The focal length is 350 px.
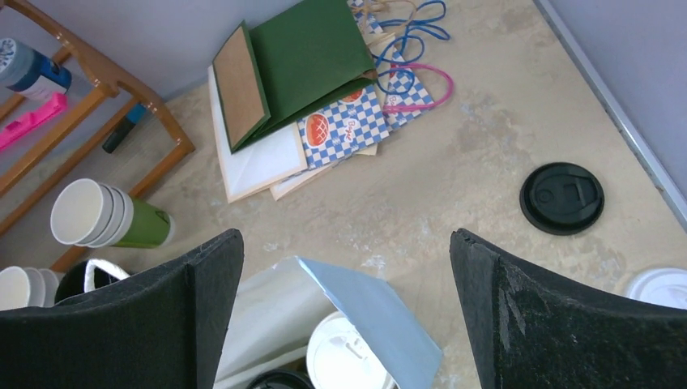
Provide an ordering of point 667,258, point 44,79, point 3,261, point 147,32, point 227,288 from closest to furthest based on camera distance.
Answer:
1. point 227,288
2. point 667,258
3. point 44,79
4. point 147,32
5. point 3,261

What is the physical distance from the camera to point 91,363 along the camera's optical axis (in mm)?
62

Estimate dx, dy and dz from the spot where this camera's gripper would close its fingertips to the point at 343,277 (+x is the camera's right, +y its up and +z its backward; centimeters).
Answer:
(-0.4, -4.4, -12.2)

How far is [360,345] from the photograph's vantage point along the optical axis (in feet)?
1.05

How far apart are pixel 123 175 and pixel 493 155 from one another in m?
0.63

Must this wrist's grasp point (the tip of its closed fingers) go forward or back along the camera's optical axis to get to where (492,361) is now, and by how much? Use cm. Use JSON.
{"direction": "back", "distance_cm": 4.3}

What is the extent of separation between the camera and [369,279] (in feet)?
1.16

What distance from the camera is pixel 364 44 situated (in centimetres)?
50.8

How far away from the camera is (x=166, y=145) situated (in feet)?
2.07

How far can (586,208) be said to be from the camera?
396 millimetres

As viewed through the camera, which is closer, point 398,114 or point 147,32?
point 398,114

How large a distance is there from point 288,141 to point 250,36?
218mm

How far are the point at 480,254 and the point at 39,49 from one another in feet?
2.32

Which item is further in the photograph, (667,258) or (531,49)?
(531,49)

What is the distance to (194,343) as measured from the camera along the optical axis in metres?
0.10

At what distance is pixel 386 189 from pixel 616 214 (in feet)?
0.91

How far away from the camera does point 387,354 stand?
0.22m

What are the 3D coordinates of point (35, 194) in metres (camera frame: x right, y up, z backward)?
(-0.613, 0.011, -0.676)

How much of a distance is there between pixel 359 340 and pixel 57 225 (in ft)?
1.40

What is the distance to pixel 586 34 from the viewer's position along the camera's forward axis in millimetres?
490

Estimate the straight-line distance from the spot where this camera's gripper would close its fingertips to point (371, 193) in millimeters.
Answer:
355

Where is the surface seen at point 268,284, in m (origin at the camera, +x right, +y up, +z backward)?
(-0.058, -0.061, -0.252)

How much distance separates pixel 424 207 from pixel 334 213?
12.8 cm

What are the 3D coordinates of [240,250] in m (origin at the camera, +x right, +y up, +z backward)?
(-0.045, -0.020, -0.144)

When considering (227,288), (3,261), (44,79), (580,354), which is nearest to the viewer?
(580,354)

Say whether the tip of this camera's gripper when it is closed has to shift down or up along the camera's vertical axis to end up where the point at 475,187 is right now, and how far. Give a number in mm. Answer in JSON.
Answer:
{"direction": "up", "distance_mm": 32}

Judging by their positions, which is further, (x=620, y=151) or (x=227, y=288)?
(x=620, y=151)
